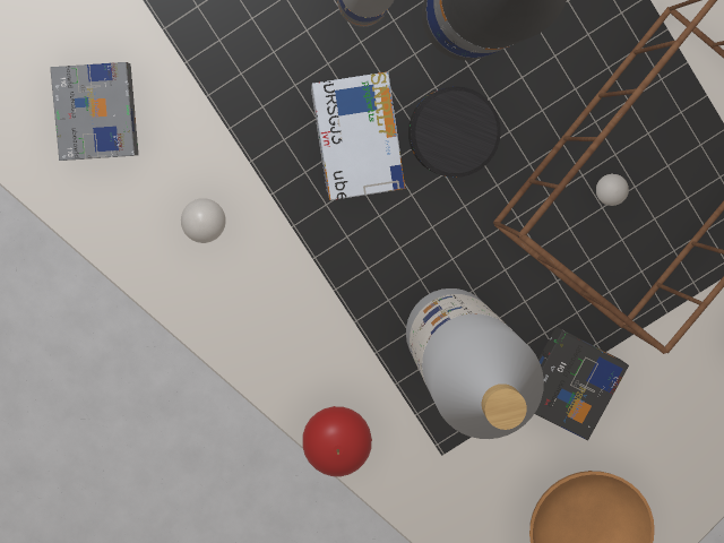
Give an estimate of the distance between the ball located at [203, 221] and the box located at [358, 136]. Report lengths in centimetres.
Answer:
19.8 centimetres
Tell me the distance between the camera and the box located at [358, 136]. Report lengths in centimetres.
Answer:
92.8 centimetres
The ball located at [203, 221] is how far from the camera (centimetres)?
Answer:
104.5 centimetres
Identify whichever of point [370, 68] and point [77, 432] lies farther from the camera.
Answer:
point [77, 432]
